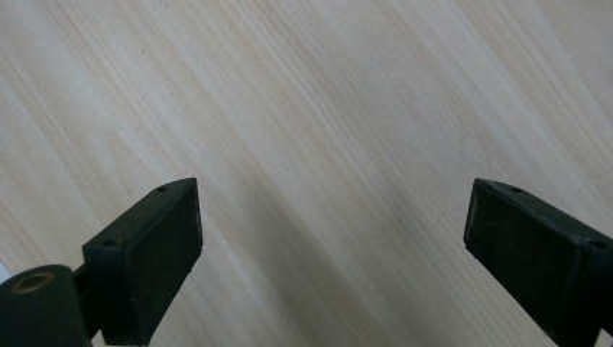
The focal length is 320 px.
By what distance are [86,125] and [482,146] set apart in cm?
15.8

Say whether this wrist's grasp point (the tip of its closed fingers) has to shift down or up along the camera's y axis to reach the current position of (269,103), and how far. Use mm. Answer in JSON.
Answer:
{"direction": "up", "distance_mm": 34}

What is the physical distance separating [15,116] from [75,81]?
2.8 centimetres

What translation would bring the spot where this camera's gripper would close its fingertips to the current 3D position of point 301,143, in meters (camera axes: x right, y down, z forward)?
(-0.011, -0.018, 0.012)

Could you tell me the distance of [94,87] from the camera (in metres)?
0.13

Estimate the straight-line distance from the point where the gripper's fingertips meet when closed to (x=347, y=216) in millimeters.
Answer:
17

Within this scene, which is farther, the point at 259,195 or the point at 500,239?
the point at 259,195

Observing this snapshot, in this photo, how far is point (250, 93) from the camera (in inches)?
4.93

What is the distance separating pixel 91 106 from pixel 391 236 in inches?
5.13

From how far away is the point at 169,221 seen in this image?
0.07 metres

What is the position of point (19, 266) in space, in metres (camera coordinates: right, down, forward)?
(-0.114, 0.037, 0.124)

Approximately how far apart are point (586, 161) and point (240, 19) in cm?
14.8

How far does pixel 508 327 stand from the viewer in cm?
12.1

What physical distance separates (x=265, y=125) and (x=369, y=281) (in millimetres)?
74

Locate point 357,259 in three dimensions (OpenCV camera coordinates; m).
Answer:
(0.020, 0.034, 0.123)

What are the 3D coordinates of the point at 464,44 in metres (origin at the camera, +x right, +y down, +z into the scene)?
(0.064, -0.052, 0.125)

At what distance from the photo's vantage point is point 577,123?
4.86 inches

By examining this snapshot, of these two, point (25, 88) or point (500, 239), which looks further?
point (25, 88)

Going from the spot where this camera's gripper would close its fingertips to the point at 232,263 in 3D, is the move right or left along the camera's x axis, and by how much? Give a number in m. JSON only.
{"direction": "left", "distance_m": 0.038}

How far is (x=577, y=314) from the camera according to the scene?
0.06m

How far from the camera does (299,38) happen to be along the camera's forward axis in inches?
4.95

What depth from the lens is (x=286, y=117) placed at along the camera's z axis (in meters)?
0.12

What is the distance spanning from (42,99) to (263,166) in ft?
0.31

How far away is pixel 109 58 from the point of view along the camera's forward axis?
0.13 meters
